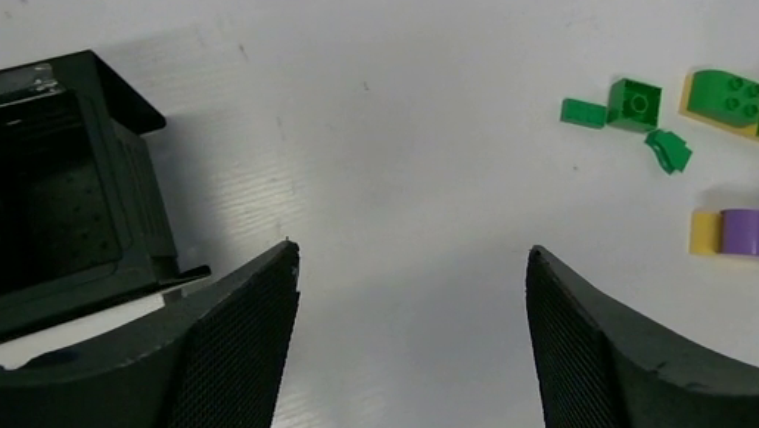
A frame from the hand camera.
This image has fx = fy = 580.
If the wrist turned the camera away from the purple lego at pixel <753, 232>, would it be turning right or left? Left
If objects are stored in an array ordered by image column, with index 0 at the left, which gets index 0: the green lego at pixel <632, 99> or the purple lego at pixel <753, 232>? The green lego
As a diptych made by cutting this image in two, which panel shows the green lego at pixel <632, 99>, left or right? Right
